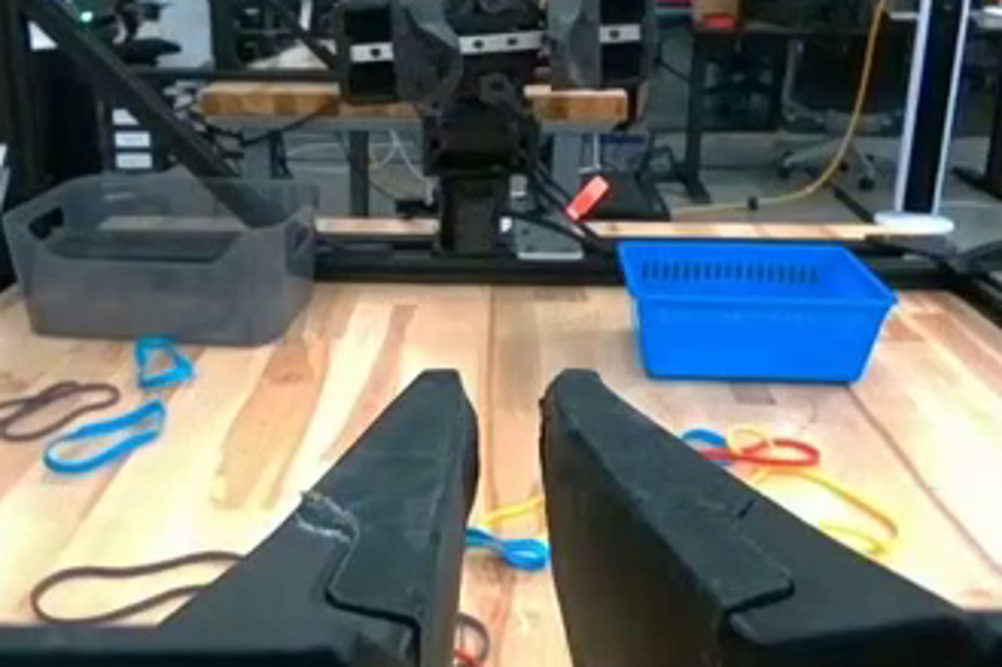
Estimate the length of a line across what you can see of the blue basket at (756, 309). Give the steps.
Actual span ≈ 14.1 cm
Opposite edges: (636, 309), (886, 314)
Span in pixels = √((886 - 636)² + (314 - 309)²) = 250 px
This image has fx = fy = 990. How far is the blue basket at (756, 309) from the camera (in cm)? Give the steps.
Depth = focal length · actual span / span in pixels = 990 · 14.1 / 250 = 55.8 cm
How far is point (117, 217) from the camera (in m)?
0.767
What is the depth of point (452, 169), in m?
0.752
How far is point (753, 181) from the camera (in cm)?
407.4
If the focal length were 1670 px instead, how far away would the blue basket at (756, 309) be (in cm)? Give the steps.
Depth = focal length · actual span / span in pixels = 1670 · 14.1 / 250 = 94.2 cm
